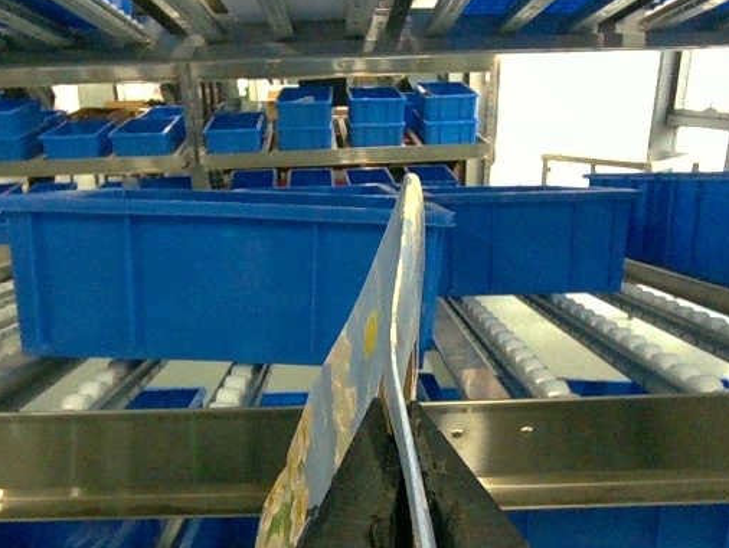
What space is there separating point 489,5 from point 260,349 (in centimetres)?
79.9

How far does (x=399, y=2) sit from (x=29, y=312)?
0.81 m

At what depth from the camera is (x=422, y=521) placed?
0.07m

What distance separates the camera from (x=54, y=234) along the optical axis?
582 mm

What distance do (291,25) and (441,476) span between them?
1.21 metres

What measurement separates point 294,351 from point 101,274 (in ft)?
0.71

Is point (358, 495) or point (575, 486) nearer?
point (358, 495)

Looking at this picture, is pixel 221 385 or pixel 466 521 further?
pixel 221 385

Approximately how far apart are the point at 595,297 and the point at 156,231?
2.474 feet

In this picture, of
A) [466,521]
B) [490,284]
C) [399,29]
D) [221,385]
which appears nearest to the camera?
[466,521]

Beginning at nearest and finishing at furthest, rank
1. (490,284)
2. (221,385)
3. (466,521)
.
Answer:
1. (466,521)
2. (221,385)
3. (490,284)

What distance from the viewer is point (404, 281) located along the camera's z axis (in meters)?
0.11

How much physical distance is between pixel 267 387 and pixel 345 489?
1.826 ft

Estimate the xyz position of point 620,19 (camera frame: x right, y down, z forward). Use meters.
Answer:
(0.508, -0.507, 1.166)

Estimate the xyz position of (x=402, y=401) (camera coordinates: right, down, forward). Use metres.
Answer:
(0.006, 0.020, 0.090)

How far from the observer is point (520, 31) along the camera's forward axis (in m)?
1.14

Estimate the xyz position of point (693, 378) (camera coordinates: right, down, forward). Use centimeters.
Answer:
(32.8, 10.5, 58.3)

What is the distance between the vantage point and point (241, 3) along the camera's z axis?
1039 millimetres

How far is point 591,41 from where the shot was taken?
3.834 ft

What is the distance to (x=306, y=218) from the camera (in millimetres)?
570

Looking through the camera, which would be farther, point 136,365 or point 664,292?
point 664,292

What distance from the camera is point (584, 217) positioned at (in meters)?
0.88

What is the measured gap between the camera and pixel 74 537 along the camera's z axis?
1092mm
